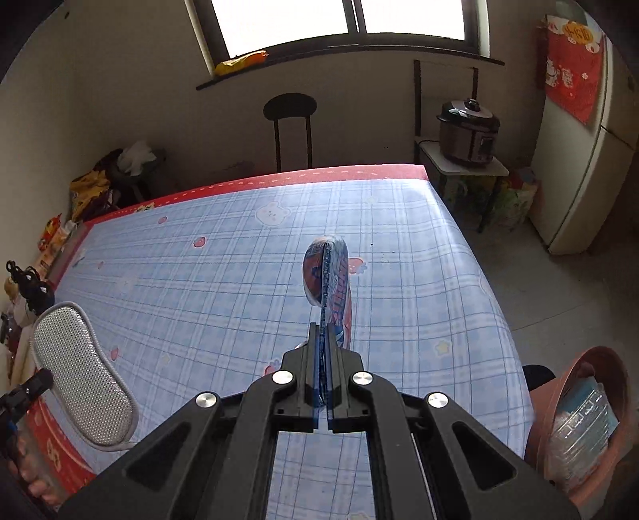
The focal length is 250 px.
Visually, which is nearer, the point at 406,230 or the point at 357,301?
the point at 357,301

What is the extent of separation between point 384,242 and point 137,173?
1.208m

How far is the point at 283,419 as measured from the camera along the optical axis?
0.215ft

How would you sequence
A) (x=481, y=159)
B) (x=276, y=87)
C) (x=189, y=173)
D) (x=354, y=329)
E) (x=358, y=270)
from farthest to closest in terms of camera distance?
(x=189, y=173)
(x=276, y=87)
(x=481, y=159)
(x=358, y=270)
(x=354, y=329)

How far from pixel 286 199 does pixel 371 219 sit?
0.511 feet

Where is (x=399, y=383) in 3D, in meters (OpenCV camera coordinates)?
(0.078, 0.113, 0.209)

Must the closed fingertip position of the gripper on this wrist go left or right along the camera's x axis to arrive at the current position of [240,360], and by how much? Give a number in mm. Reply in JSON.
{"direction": "left", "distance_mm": 89}

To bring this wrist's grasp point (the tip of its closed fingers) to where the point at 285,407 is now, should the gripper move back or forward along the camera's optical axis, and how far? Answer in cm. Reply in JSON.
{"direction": "back", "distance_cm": 6.1}

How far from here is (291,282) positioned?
1.008 feet

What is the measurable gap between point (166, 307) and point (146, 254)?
0.575ft

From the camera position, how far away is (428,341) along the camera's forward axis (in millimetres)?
224

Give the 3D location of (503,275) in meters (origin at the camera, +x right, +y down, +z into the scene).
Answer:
(0.937, 0.047, 0.989)

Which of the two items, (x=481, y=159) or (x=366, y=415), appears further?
(x=481, y=159)

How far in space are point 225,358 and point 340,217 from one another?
0.820 feet

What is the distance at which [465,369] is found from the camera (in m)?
0.185

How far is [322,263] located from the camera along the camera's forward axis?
145 mm

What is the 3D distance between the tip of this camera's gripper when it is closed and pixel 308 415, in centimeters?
6.4

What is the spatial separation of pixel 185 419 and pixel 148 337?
1.082 feet

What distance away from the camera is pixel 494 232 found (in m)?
1.153

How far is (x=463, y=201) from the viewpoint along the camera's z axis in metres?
1.323

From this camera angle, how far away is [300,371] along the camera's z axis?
0.087m

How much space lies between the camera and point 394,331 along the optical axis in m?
0.243

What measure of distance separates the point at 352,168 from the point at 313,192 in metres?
0.095

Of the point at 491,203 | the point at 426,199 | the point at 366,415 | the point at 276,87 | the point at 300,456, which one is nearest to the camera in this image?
the point at 366,415

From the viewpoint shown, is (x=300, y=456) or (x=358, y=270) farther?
(x=358, y=270)

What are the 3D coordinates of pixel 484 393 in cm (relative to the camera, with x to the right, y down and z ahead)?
(14.8, 11.2, 16.0)

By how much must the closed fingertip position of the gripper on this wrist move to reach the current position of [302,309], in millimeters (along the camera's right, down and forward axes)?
(-19, 13, 152)
